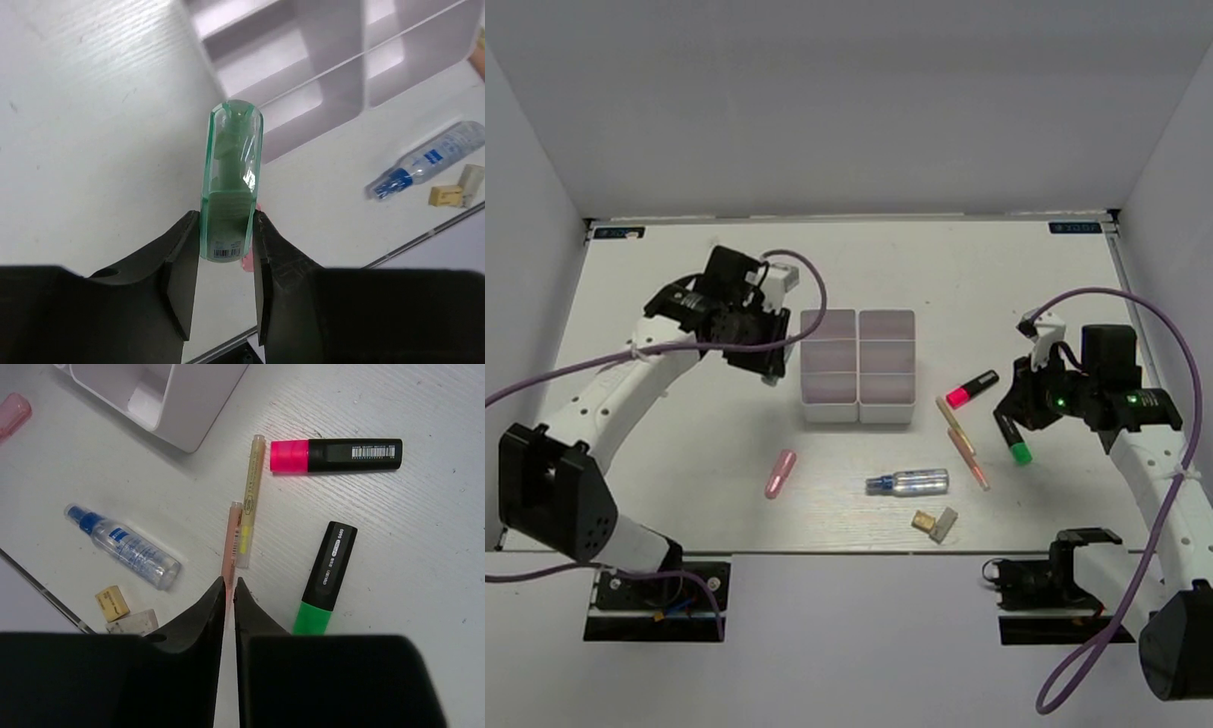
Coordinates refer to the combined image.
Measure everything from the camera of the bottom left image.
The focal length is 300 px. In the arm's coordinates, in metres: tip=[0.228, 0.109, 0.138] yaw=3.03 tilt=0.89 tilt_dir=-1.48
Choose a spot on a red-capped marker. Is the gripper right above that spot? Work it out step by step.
Red-capped marker: pixel (337, 454)
Going straight down, the gripper lands at: (270, 565)
Error right in the picture ~ 0.057 m
Error up in the picture ~ 0.093 m
Picture right, in the arm's axes = (cos(yaw), sin(yaw)) = (cos(3.03), sin(3.03)) = (-0.994, 0.111)
Picture up, in the arm's axes = (-sin(yaw), cos(yaw)) = (-0.111, -0.994)
Move = error right * picture right + error up * picture up = 0.057 * (-0.994, 0.111) + 0.093 * (-0.111, -0.994) = (-0.067, -0.086) m
New position = tip + move = (0.228, 0.109) + (-0.067, -0.086) = (0.161, 0.023) m
Length of the move = sqrt((-0.067)**2 + (-0.086)**2) = 0.109 m
Lined up (within 0.02 m)? 0.109 >= 0.02, so no
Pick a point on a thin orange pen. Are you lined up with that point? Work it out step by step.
Thin orange pen: pixel (233, 538)
Going straight down, the gripper lands at: (270, 565)
Error right in the picture ~ -0.034 m
Error up in the picture ~ 0.025 m
Picture right, in the arm's axes = (cos(yaw), sin(yaw)) = (cos(3.03), sin(3.03)) = (-0.994, 0.111)
Picture up, in the arm's axes = (-sin(yaw), cos(yaw)) = (-0.111, -0.994)
Move = error right * picture right + error up * picture up = -0.034 * (-0.994, 0.111) + 0.025 * (-0.111, -0.994) = (0.031, -0.029) m
New position = tip + move = (0.228, 0.109) + (0.031, -0.029) = (0.259, 0.080) m
Length of the move = sqrt(0.031**2 + (-0.029)**2) = 0.042 m
Lined up (within 0.02 m)? 0.042 >= 0.02, so no
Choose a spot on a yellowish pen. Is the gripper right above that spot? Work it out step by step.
Yellowish pen: pixel (251, 493)
Going straight down, the gripper lands at: (270, 565)
Error right in the picture ~ -0.016 m
Error up in the picture ~ 0.066 m
Picture right, in the arm's axes = (cos(yaw), sin(yaw)) = (cos(3.03), sin(3.03)) = (-0.994, 0.111)
Picture up, in the arm's axes = (-sin(yaw), cos(yaw)) = (-0.111, -0.994)
Move = error right * picture right + error up * picture up = -0.016 * (-0.994, 0.111) + 0.066 * (-0.111, -0.994) = (0.009, -0.067) m
New position = tip + move = (0.228, 0.109) + (0.009, -0.067) = (0.237, 0.042) m
Length of the move = sqrt(0.009**2 + (-0.067)**2) = 0.068 m
Lined up (within 0.02 m)? 0.068 >= 0.02, so no
